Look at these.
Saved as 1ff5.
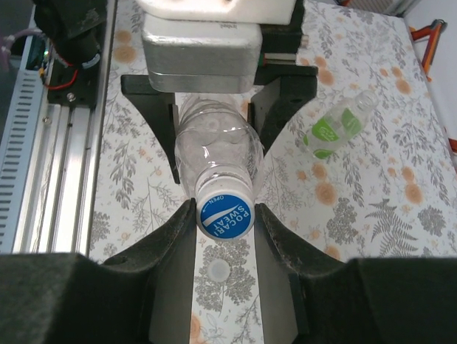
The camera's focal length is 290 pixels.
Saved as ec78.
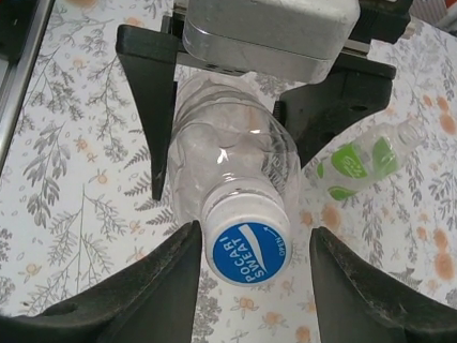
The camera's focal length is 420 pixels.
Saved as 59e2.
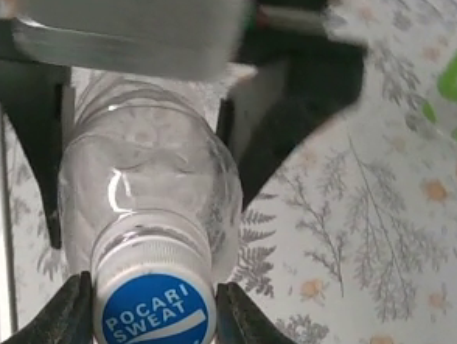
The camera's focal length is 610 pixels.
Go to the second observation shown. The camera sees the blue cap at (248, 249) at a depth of 139 millimetres.
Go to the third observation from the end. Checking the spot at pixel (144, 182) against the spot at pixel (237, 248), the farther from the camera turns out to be the spot at pixel (144, 182).
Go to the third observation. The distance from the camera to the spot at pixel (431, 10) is 591 millimetres.
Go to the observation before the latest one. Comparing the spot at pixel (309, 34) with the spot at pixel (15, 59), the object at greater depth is the spot at pixel (15, 59).
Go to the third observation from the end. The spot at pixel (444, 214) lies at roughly 563 millimetres from the camera.
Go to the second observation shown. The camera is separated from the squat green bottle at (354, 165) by 469 millimetres.
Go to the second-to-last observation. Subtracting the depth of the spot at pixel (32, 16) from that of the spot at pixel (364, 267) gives -371 millimetres.
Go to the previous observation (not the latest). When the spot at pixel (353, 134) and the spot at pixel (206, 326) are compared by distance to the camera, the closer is the spot at pixel (206, 326).
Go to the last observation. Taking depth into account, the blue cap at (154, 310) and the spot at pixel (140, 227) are 36 millimetres apart.
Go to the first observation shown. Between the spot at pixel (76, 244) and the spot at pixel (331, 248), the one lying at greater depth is the spot at pixel (331, 248).
